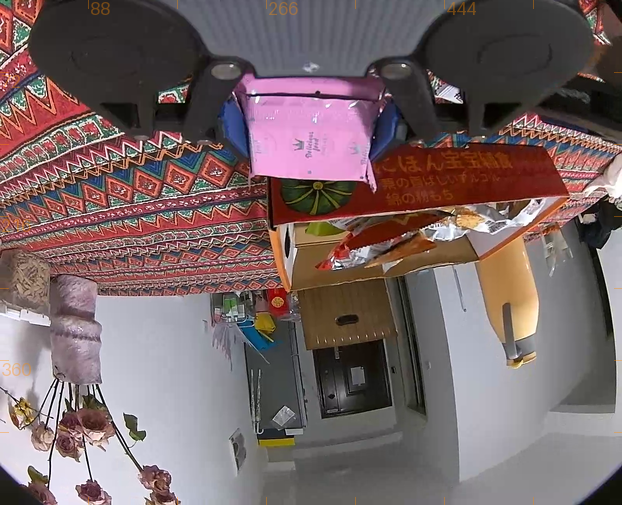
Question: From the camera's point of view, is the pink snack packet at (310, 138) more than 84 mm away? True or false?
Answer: True

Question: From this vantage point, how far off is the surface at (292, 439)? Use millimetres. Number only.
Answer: 2519

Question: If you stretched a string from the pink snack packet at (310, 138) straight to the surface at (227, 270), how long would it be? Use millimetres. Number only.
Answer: 443

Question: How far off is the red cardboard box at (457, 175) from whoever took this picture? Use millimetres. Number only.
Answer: 224

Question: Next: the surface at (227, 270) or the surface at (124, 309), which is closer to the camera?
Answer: surface at (227, 270)

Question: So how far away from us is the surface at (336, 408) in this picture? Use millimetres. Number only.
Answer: 4008

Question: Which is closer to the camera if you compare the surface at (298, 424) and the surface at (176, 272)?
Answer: surface at (176, 272)

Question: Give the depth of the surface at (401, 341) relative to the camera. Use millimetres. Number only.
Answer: 3694

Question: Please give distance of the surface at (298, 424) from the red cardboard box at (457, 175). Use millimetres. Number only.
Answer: 3098

